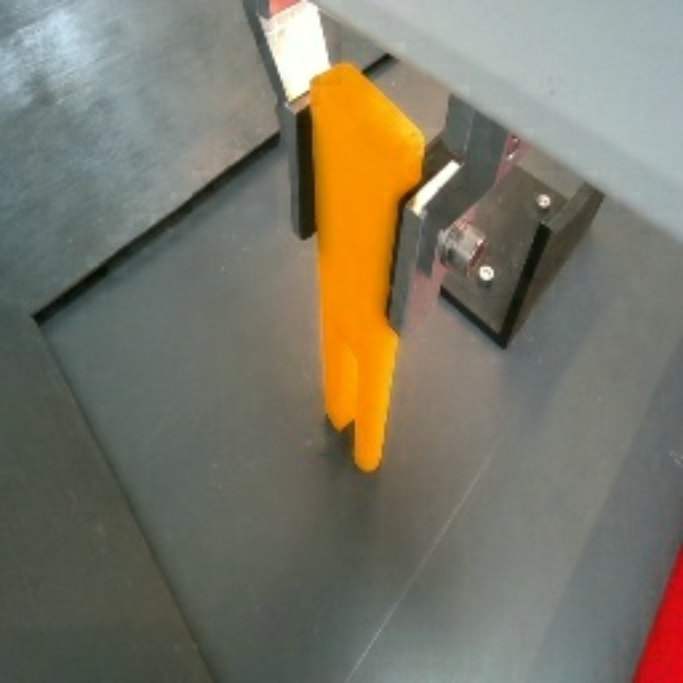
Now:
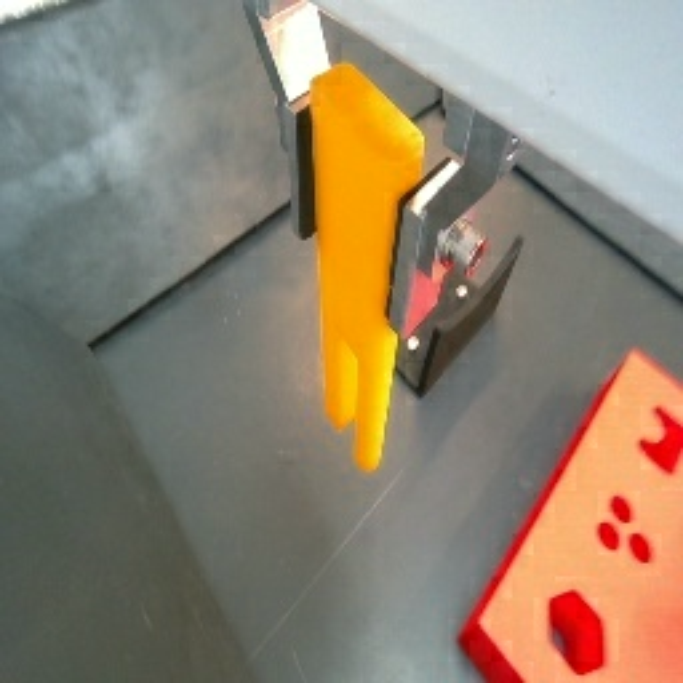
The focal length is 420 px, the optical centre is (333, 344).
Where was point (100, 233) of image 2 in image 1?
[41, 160]
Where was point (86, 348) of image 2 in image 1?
[30, 321]
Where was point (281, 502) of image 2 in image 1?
[314, 517]
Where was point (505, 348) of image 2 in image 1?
[613, 271]
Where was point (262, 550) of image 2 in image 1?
[290, 595]
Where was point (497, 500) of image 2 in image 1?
[641, 486]
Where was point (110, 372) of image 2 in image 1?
[65, 351]
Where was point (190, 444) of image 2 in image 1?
[177, 441]
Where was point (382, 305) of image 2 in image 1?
moved
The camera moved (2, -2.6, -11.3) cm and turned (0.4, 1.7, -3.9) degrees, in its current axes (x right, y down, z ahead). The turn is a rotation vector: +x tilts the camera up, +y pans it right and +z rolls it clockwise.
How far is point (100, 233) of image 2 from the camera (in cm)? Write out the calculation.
In image 1: (41, 160)
Lens distortion: small, but non-square pixels can throw off triangulation
Depth ≈ 38.0 cm
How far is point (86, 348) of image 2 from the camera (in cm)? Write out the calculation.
In image 1: (30, 321)
Lens distortion: small
With the camera's turn undone = (30, 321) rotated by (-0.4, -1.7, 3.9) degrees = (13, 302)
Shift in x = 13 − 86 = -73 px
Pixels from centre = 13 − 333 = -320 px
Depth = (focal length × move right − pixels from centre × move ahead) / shift = (420 × 2 − (-320) × (-11.3)) / (-73) = (840 − 3616) / (-73) = -2776 / (-73) = 38.0 cm
